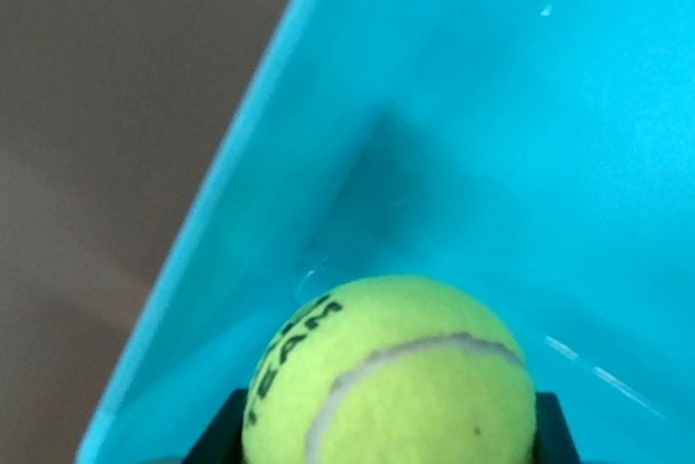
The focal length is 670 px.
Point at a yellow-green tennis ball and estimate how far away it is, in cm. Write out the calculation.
Location: (391, 427)
Opposite edges: (243, 434), (533, 434)
Size in pixels = 533 - 243 = 290 px
True size ≈ 5.7 cm
Distance = focal length * true size / size in pixels = 670 * 5.7 / 290 = 13.2 cm
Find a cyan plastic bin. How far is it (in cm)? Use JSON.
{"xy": [622, 67], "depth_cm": 21.6}
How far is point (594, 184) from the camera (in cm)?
23.0
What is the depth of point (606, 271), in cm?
23.9
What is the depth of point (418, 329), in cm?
13.3
